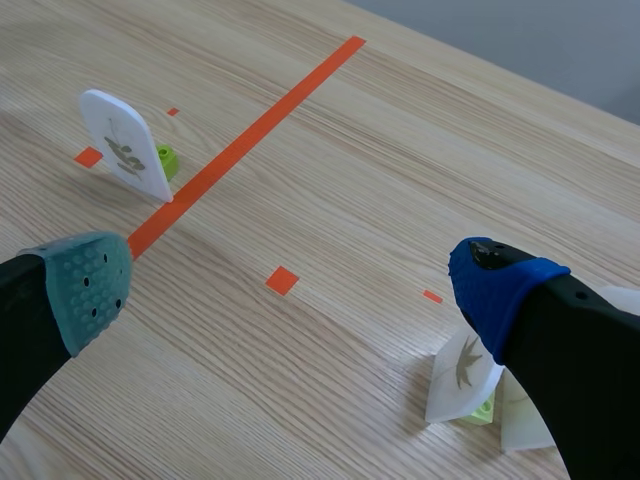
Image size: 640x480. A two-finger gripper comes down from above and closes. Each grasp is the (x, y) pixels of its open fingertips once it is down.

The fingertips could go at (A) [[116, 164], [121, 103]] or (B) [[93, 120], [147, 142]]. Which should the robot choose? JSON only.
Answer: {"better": "A", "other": "too_narrow"}

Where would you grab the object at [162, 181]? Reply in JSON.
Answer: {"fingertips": [[77, 111], [165, 151]]}

